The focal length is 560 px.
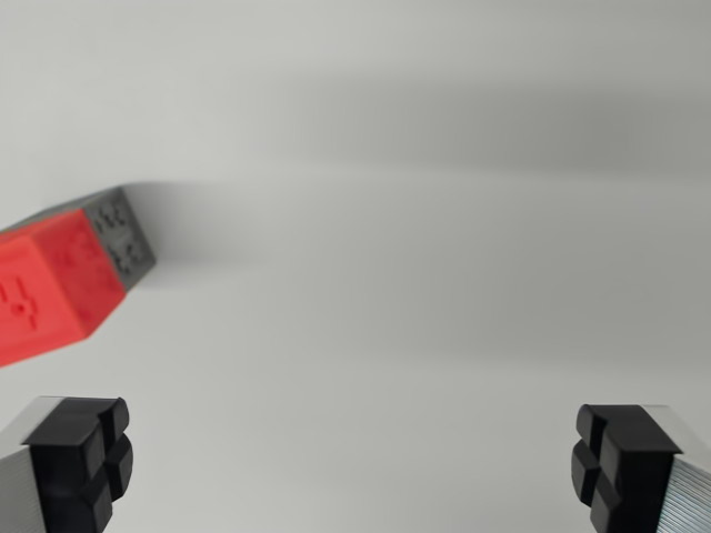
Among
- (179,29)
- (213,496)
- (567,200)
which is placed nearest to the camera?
(179,29)

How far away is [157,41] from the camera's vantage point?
32.3 cm

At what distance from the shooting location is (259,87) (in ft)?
1.086

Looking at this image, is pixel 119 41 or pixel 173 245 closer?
pixel 119 41

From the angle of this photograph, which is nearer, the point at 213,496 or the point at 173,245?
the point at 173,245

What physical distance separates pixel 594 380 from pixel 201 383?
0.896 feet

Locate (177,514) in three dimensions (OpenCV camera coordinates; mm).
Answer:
(-140, 184, 423)

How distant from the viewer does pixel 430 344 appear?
0.384 metres

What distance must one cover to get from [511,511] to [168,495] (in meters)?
0.256

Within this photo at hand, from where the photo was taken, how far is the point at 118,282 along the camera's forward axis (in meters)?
0.307

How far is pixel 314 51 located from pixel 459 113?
3.63 inches

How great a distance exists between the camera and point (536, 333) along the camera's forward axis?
1.256 ft

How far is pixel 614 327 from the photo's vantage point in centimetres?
38.2

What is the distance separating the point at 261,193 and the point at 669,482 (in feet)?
0.966

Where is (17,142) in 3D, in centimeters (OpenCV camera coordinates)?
(-20.8, -7.5, 33.9)

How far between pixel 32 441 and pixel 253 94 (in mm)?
275

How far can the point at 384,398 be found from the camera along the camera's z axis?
0.396m

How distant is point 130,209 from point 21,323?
0.355ft

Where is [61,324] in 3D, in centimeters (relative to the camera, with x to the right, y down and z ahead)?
(-14.0, 2.6, 26.1)

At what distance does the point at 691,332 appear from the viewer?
0.385 m

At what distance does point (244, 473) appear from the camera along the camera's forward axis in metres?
0.413

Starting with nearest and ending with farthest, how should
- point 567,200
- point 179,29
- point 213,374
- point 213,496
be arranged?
point 179,29 → point 567,200 → point 213,374 → point 213,496

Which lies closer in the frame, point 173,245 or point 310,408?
point 173,245
